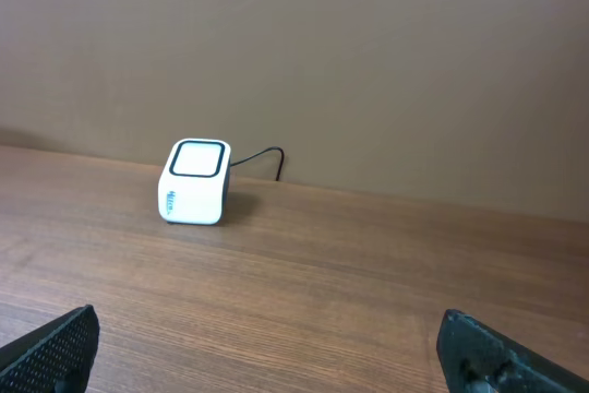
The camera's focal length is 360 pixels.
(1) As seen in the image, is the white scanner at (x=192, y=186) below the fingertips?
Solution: no
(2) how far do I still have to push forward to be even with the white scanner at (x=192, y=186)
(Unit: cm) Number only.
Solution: 37.2
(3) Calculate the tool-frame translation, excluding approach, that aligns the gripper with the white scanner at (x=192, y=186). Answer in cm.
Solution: left 10.6, then down 11.7
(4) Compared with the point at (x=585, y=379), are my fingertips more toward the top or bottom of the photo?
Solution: top
